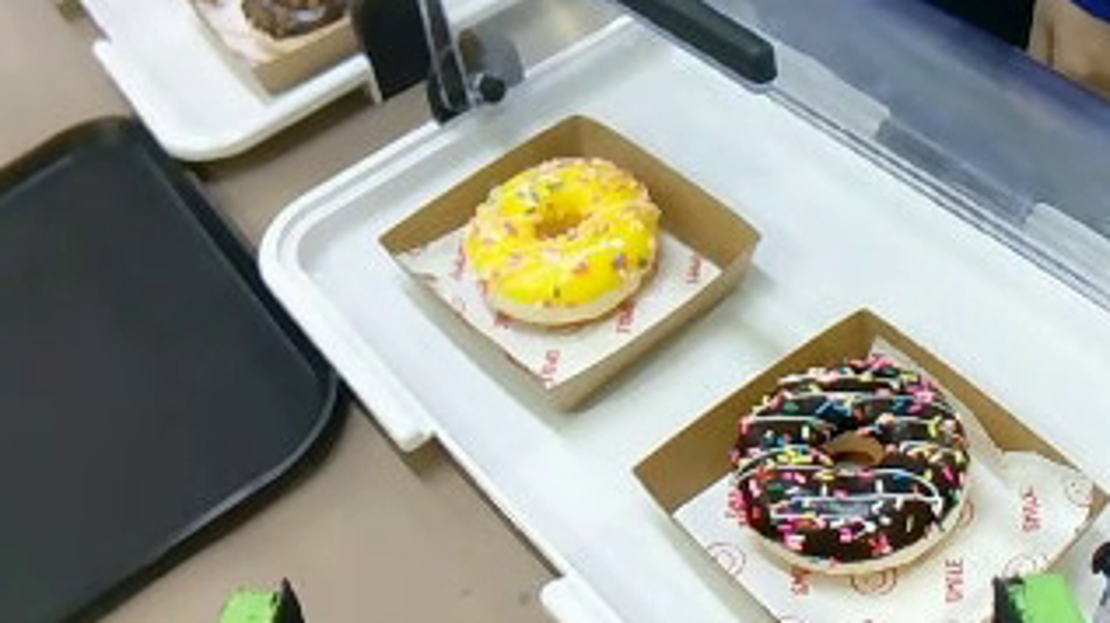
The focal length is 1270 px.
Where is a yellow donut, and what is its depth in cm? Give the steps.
Position in the image: (562, 239)
Edges: (467, 241), (656, 241)
Size in pixels = 656 - 467 = 189 px
Actual size ≈ 9.2 cm
Depth = focal length · actual size / size in pixels = 1270 · 9.2 / 189 = 61.8 cm
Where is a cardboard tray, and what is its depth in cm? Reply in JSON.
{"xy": [695, 211], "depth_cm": 60.1}
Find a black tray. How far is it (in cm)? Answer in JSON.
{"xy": [64, 376], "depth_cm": 59.8}
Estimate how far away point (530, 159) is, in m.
0.646
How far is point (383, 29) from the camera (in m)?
0.713
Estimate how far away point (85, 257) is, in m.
0.660
